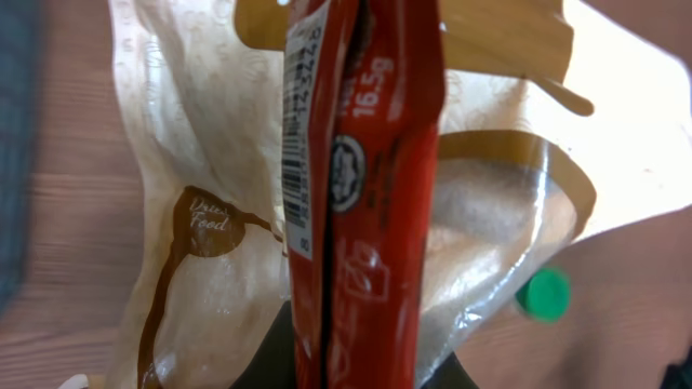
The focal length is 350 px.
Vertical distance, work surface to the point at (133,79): 0.0 centimetres.
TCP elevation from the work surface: 33.9 centimetres.
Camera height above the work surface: 43.2 centimetres.
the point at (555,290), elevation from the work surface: 8.2 centimetres.
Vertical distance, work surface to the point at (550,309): 8.3 centimetres.
